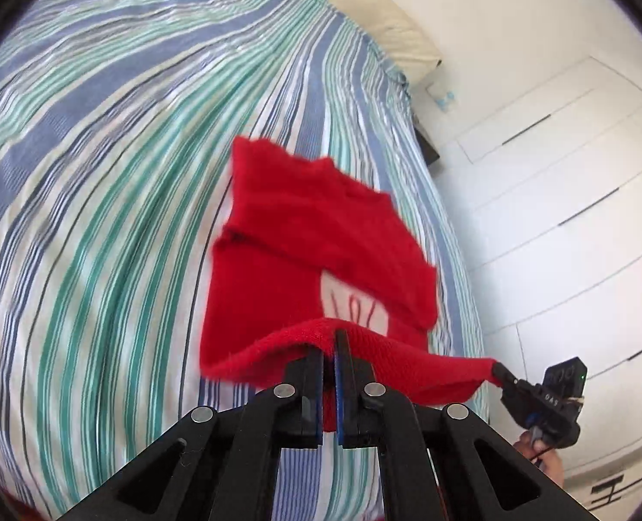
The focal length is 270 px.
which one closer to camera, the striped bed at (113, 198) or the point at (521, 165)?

The striped bed at (113, 198)

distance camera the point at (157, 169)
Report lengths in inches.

8.3 inches

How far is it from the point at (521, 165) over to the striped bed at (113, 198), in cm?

191.9 centimeters

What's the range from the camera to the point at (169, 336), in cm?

16.9 centimeters

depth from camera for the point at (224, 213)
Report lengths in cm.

25.3 centimeters

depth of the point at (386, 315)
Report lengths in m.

0.343 meters

